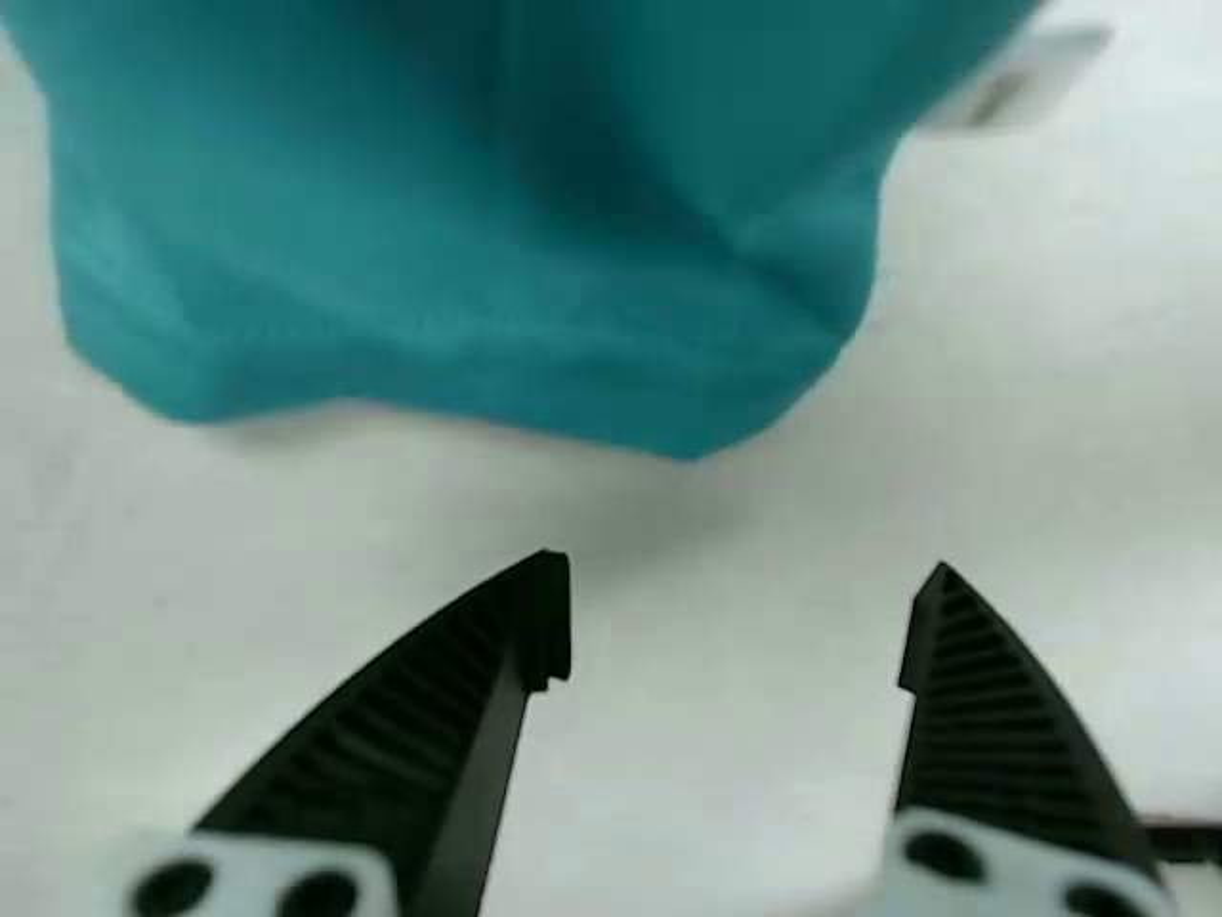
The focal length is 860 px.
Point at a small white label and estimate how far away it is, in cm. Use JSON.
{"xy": [1014, 86], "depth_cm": 12.1}
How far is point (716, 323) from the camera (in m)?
0.134
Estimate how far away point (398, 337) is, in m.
0.133
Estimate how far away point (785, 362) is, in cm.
13.9
